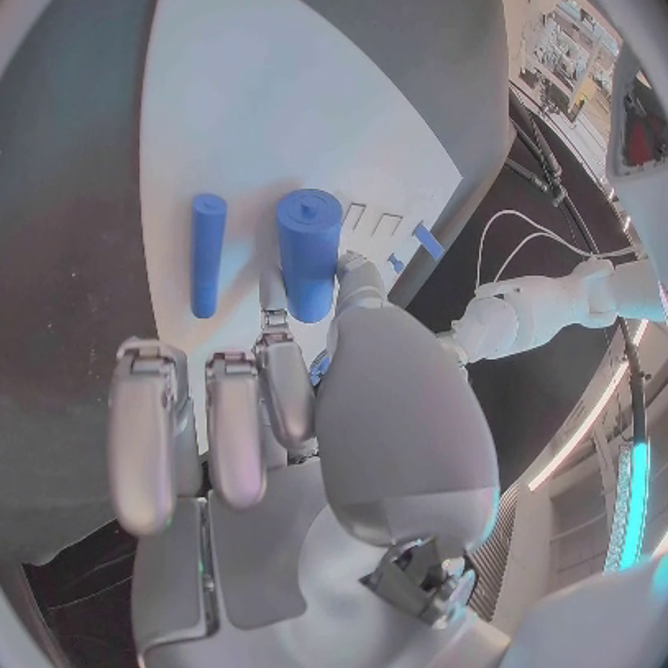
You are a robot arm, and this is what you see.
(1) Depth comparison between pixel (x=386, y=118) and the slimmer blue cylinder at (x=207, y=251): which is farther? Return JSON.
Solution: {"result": "pixel (x=386, y=118)"}
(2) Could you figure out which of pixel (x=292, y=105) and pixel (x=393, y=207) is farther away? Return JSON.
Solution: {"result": "pixel (x=393, y=207)"}
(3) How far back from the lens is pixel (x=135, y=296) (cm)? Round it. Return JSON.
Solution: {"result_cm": 8}
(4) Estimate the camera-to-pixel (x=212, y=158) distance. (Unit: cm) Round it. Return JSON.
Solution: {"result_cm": 7}
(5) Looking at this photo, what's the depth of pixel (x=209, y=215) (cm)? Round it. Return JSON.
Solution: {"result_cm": 7}
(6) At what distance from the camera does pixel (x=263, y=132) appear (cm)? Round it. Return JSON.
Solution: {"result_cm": 8}
